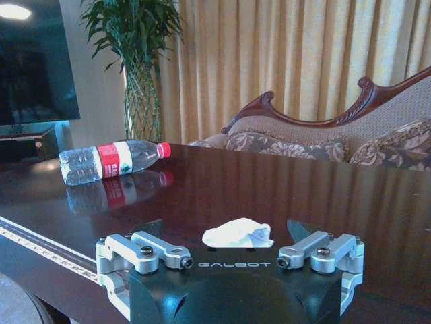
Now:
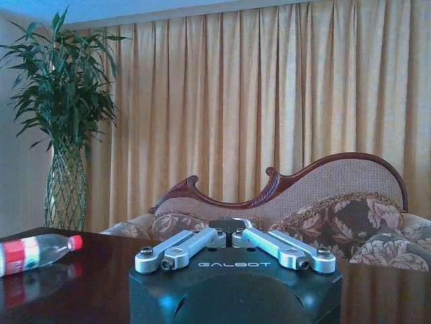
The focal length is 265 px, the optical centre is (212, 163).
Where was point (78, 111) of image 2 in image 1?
[144, 25]
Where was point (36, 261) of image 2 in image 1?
[130, 166]
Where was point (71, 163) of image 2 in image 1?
[143, 84]
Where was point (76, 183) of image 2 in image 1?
[150, 105]
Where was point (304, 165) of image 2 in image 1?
[408, 75]
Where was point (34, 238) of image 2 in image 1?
[125, 143]
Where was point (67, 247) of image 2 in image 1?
[156, 154]
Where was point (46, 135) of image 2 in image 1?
[117, 56]
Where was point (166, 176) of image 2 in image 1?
[236, 94]
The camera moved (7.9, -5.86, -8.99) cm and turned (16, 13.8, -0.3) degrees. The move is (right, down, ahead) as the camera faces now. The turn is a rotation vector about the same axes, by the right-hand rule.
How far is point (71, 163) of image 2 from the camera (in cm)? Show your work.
Match in image 1: (143, 84)
Lens distortion: small
With the camera's turn undone = (143, 84) rotated by (-16, -13.8, 0.3) degrees = (74, 156)
Shift in y = 156 - 163 = -7 px, too small to triangulate
Depth by eye ≈ 207.6 cm
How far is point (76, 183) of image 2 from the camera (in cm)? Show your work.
Match in image 1: (150, 105)
Lens distortion: small
With the camera's turn undone = (150, 105) rotated by (-16, -13.8, 0.3) degrees = (79, 178)
Shift in y = 178 - 183 = -5 px, too small to triangulate
Depth by eye ≈ 215.3 cm
